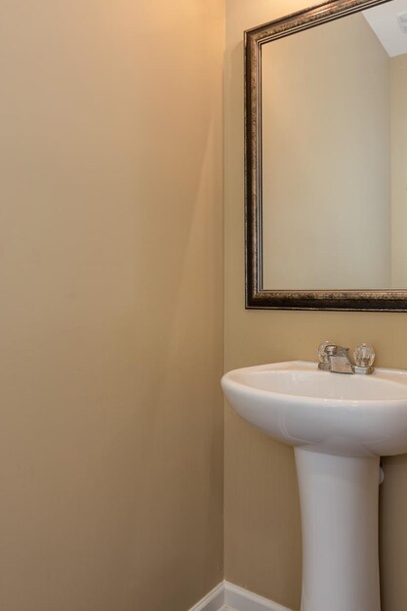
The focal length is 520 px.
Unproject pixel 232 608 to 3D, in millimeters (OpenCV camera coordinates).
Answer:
(97, 979, 1826)

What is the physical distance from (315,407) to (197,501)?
75cm

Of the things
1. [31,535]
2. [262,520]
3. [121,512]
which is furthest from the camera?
[262,520]

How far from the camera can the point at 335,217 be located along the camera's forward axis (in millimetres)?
1535

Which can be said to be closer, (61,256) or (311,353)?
(61,256)

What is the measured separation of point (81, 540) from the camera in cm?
131

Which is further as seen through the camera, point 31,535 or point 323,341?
point 323,341

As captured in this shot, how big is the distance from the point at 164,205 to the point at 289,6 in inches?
30.0

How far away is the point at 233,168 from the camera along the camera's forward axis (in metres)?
1.73

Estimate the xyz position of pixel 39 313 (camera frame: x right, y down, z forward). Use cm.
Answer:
(-36, 1, 115)

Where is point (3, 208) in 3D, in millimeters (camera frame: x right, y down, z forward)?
(-415, -202, 1063)

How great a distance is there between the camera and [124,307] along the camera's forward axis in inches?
54.2

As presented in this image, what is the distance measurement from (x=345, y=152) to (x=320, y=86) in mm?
241

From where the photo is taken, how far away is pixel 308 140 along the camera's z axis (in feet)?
5.15

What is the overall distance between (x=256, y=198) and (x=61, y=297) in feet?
2.51

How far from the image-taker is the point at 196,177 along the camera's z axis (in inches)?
64.0

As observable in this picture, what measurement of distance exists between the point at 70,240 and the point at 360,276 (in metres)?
0.81

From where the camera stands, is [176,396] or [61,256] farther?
[176,396]

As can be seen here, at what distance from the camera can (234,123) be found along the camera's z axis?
5.61 feet

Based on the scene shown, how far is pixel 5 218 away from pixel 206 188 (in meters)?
0.77

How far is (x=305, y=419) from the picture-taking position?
114 cm

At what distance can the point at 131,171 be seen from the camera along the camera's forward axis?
54.0 inches

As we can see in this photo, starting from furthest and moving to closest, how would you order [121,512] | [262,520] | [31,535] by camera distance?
[262,520], [121,512], [31,535]
